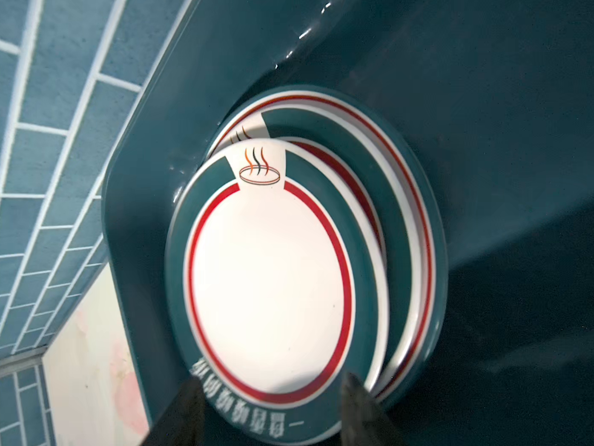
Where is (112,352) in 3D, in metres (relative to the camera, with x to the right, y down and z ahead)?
(-0.277, 0.181, 0.401)

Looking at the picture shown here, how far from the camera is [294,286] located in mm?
180

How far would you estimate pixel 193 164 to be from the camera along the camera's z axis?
0.25 m

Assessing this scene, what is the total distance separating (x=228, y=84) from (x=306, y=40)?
0.198ft

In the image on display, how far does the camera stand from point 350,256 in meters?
0.15

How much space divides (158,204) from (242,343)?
0.480ft

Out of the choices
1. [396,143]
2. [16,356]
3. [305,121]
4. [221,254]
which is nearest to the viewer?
[396,143]

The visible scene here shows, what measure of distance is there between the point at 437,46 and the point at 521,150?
0.208 feet

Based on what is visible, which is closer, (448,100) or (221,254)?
(448,100)

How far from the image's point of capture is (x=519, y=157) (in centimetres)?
14.3

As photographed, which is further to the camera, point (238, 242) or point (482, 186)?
point (238, 242)

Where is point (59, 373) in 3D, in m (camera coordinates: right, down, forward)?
(-0.503, 0.297, 0.554)

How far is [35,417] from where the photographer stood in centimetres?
60.9

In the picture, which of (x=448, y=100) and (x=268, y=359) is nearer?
(x=448, y=100)

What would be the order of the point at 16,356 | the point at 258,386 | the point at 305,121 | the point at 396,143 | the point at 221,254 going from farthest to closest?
the point at 16,356
the point at 221,254
the point at 258,386
the point at 305,121
the point at 396,143

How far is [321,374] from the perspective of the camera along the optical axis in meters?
0.17

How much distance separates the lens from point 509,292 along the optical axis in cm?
14.4

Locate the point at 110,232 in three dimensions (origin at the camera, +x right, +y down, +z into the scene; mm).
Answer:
(-164, 8, 236)

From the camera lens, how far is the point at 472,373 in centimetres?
15.0

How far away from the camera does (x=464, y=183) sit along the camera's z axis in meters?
0.15

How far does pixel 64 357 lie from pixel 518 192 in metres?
0.74

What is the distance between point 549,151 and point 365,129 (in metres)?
0.08

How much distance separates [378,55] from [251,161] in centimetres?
9.5
